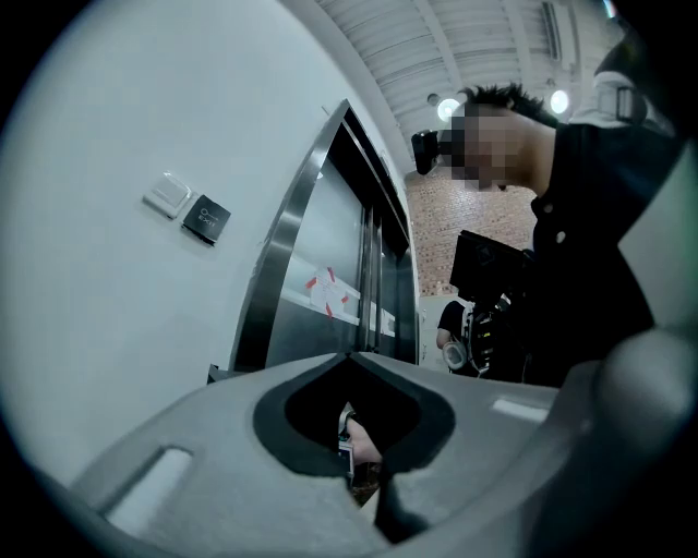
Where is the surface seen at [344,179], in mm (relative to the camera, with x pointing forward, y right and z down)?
(1396, -51, -887)

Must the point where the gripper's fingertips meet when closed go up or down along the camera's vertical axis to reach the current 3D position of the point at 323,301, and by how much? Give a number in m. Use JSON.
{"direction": "down", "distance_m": 0.092}

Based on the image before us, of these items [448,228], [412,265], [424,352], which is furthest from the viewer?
[448,228]

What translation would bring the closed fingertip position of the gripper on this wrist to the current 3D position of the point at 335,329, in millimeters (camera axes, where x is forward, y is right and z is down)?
(830, -92, 270)

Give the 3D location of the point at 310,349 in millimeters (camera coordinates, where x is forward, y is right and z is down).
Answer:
(747, -191, 362)

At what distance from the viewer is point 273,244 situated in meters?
0.409

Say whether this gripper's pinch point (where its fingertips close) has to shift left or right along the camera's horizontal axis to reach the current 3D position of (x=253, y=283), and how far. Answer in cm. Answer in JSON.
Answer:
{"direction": "left", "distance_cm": 23.5}

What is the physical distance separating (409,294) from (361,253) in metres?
1.081

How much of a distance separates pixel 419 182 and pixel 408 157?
2.847 feet

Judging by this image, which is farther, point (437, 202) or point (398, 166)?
point (398, 166)

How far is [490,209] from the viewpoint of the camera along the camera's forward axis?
7.970 feet

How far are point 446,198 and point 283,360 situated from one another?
154.66 inches

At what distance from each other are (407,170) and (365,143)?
3.193 meters

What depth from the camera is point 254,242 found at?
40.5cm

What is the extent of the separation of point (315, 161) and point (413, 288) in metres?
1.937

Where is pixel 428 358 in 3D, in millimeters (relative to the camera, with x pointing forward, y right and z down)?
(1787, 964, 1025)

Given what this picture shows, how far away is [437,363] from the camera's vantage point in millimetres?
1699

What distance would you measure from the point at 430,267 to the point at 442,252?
36.4cm

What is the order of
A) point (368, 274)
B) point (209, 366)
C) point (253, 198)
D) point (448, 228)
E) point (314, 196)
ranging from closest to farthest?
point (209, 366)
point (253, 198)
point (314, 196)
point (368, 274)
point (448, 228)

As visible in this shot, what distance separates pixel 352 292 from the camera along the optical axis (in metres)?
1.179

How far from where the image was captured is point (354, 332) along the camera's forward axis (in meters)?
1.108

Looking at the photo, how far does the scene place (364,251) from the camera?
143.5cm

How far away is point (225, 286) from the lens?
0.325 m

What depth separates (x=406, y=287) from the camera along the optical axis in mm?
2182

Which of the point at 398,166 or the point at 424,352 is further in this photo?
the point at 398,166

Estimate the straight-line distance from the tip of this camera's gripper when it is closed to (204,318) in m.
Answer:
0.353

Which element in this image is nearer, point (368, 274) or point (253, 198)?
point (253, 198)
